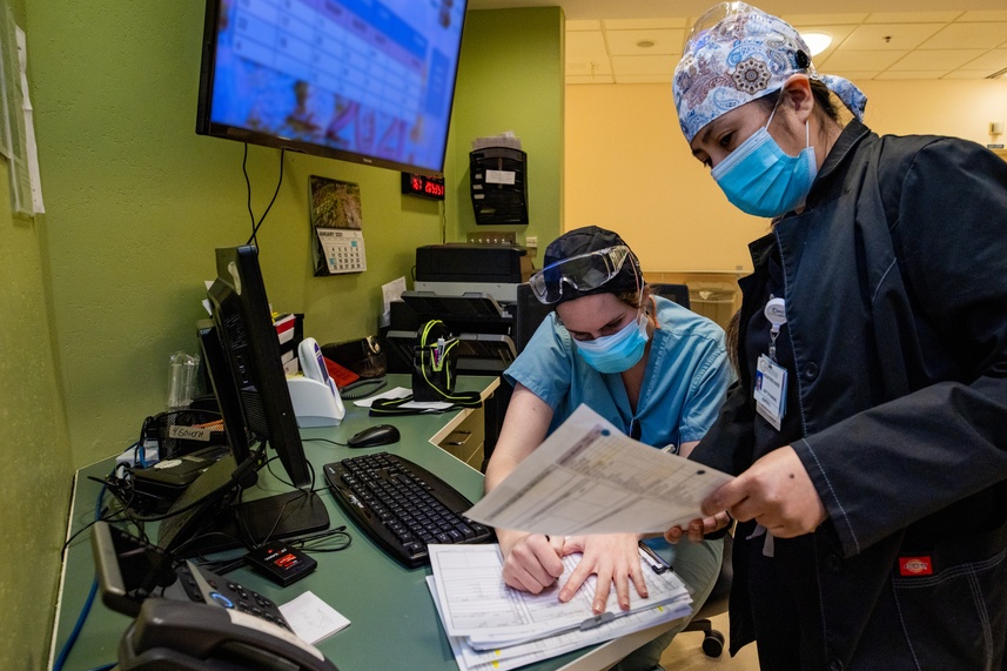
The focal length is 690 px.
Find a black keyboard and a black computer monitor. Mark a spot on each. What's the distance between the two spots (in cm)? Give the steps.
Black keyboard: pixel (402, 505), depth ~ 104.1 cm
Black computer monitor: pixel (246, 424), depth ~ 100.7 cm
Offset in the image plane ~ 25.5 cm
Depth offset = 104.1 - 100.7 = 3.4 cm
Total distance = sqrt(offset in the image plane**2 + depth offset**2) = sqrt(25.5**2 + 3.4**2) = 25.7 cm
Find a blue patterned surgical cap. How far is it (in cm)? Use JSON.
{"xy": [744, 66], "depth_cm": 84.9}
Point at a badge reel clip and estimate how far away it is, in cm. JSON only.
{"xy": [772, 370], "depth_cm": 81.1}
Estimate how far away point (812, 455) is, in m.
0.67
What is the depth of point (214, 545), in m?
0.95
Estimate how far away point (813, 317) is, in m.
0.75
